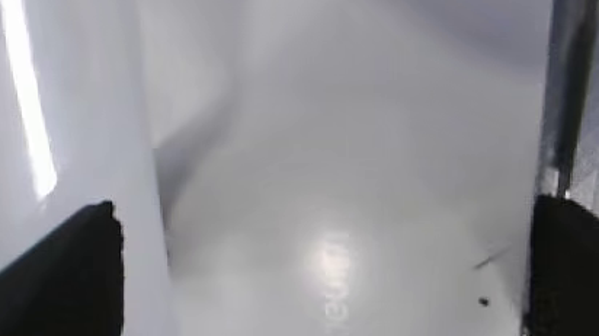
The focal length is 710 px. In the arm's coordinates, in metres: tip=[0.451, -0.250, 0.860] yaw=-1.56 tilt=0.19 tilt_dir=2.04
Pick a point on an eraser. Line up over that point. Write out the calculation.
Eraser: at (355, 112)
Going straight down, the gripper lands at: (322, 248)
Offset right in the picture ~ 0.004 m
Offset up in the picture ~ 0.027 m
Picture right, in the arm's axes = (cos(yaw), sin(yaw)) = (cos(-1.56), sin(-1.56)) = (0.011, -1.000)
Picture up, in the arm's axes = (-sin(yaw), cos(yaw)) = (1.000, 0.011)
Move = offset right * picture right + offset up * picture up = 0.004 * (0.011, -1.000) + 0.027 * (1.000, 0.011) = (0.027, -0.004) m
New position = tip + move = (0.451, -0.250) + (0.027, -0.004) = (0.478, -0.254) m
Length of the move = sqrt(0.027**2 + (-0.004)**2) = 0.027 m
Lined up already (within 0.02 m)? 0.027 >= 0.02, so no
